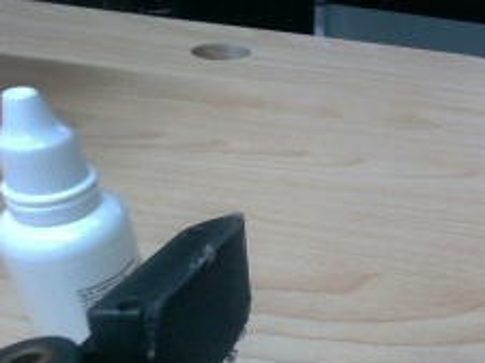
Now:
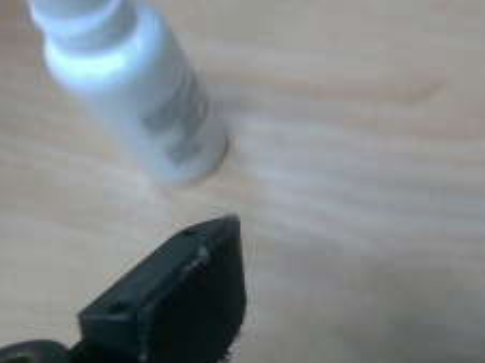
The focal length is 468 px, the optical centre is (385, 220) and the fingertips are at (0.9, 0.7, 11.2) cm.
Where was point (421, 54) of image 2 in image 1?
[349, 255]
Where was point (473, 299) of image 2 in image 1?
out of view
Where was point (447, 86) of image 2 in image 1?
[375, 280]
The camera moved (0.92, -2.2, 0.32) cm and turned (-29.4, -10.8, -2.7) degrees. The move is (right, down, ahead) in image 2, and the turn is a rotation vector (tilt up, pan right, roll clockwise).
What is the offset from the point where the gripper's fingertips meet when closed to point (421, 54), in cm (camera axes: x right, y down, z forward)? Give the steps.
Match in image 1: (349, 255)
Lens distortion: small
With the camera's turn undone = (349, 255) rotated by (29.4, 10.8, 2.7) degrees = (445, 0)
Shift in y = 0 - 54 = -54 px
Pixels from centre = 0 - 220 = -220 px
Depth = (focal length * move down - pixels from centre * move ahead) / shift = (468 * (-2.2) - (-220) * 0.32) / (-54) = (-1029.6 - (-70.4)) / (-54) = -959.2 / (-54) = 17.8 cm
Right of the camera = (x - centre x) * depth / focal length = (421 - 385) * 17.8 / 468 = 1.4 cm
Down from the camera = (y - centre y) * depth / focal length = (54 - 220) * 17.8 / 468 = -6.3 cm
From the fingertips = (right, down, depth) - fingertips = (1.4, -6.3, 17.8) - (0.9, 0.7, 11.2) = (0.5, -7.0, 6.6) cm
Would the fingertips close on that exact spot? no
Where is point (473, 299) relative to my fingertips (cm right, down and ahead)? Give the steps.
Match in image 1: out of view, so can't triangulate
Estimated depth ~ 13.8 cm
Right of the camera = (x - centre x) * depth / focal length = (473 - 385) * 13.8 / 468 = 2.6 cm
Down from the camera = (y - centre y) * depth / focal length = (299 - 220) * 13.8 / 468 = 2.3 cm
From the fingertips = (right, down, depth) - fingertips = (2.6, 2.3, 13.8) - (0.9, 0.7, 11.2) = (1.7, 1.6, 2.6) cm
Would the fingertips close on that exact spot? no
